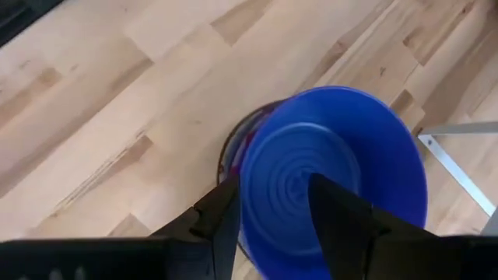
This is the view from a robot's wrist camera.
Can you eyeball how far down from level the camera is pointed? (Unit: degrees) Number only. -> 77
